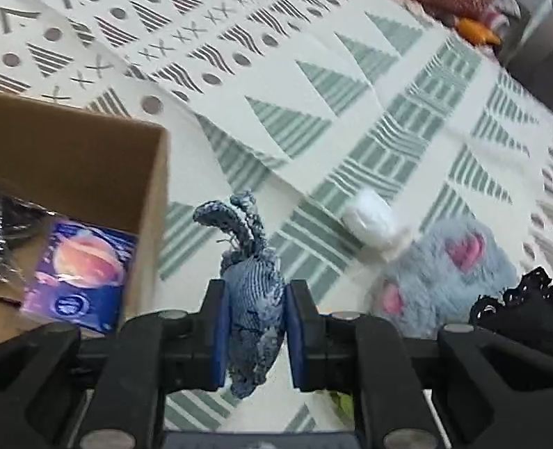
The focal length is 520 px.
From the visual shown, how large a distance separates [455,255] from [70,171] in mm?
244

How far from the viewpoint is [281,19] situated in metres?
0.532

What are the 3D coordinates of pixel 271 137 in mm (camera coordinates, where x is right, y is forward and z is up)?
(-4, 429, 72)

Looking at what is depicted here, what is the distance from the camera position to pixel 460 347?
0.091 meters

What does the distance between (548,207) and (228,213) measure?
44.2 cm

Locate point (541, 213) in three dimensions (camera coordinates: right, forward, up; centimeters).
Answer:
(26.9, 47.8, 0.5)

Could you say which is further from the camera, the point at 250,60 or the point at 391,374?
the point at 250,60

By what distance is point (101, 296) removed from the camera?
26.6 centimetres

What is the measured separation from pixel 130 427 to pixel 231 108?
39.2cm

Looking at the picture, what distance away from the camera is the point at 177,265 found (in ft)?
1.089

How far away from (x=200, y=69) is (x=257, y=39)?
0.269ft

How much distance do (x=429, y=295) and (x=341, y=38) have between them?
0.351 m

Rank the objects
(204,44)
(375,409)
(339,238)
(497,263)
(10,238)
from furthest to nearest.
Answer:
(204,44), (339,238), (497,263), (10,238), (375,409)

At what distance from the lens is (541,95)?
40.09 inches

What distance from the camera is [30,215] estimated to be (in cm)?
29.6

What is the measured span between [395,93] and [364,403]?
482 millimetres

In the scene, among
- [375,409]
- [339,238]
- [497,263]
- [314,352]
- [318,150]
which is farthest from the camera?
[318,150]

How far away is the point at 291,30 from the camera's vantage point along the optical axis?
52.4cm

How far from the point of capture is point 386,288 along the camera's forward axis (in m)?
0.317

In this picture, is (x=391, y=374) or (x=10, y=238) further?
(x=10, y=238)

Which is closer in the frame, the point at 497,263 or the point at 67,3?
the point at 497,263

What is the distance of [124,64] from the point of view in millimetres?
399

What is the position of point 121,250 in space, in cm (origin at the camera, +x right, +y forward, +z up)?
(-8.9, 29.0, -1.6)
